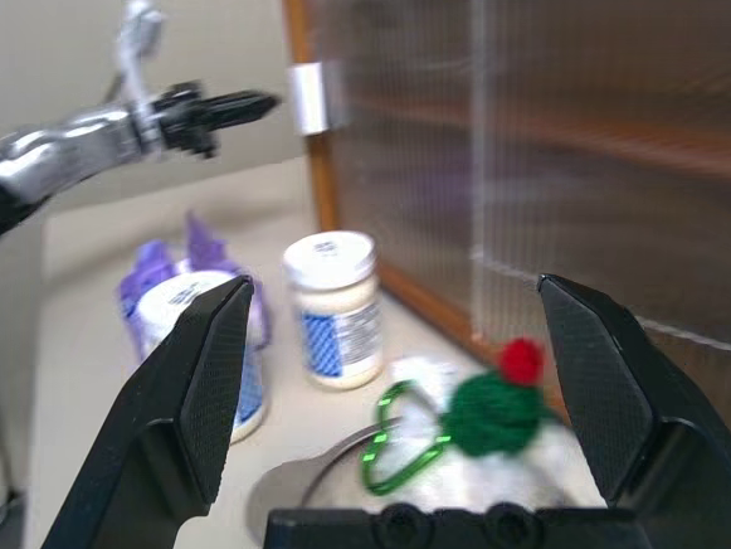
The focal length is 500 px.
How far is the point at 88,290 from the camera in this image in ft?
1.63

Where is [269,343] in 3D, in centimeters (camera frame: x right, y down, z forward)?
(-7.6, 5.4, 39.5)

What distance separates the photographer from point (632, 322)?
0.09 metres

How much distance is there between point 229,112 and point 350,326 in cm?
25.6

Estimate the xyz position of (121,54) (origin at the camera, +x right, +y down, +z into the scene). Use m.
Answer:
(-0.200, -0.181, 0.397)

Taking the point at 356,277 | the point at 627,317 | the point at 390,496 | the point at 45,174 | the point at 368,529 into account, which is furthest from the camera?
the point at 45,174

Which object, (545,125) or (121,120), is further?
(121,120)

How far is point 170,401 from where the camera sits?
70mm

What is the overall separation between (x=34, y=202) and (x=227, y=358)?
40.7cm

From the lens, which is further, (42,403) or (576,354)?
(42,403)

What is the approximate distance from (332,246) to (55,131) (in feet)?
0.89

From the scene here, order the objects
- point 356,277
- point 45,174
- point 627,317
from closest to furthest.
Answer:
point 627,317
point 356,277
point 45,174

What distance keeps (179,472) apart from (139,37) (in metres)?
0.42

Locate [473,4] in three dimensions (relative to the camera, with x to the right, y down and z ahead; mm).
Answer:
(56, -140, 254)

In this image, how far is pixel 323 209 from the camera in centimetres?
48.1

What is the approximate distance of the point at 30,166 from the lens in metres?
0.39

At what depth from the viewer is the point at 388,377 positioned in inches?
13.70

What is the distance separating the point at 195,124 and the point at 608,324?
1.407 feet

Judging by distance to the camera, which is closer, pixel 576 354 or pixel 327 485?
pixel 576 354

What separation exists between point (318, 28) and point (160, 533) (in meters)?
0.40

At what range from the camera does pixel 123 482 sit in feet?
0.20

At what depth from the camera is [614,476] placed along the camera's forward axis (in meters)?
0.08

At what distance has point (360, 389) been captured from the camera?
34.0 centimetres
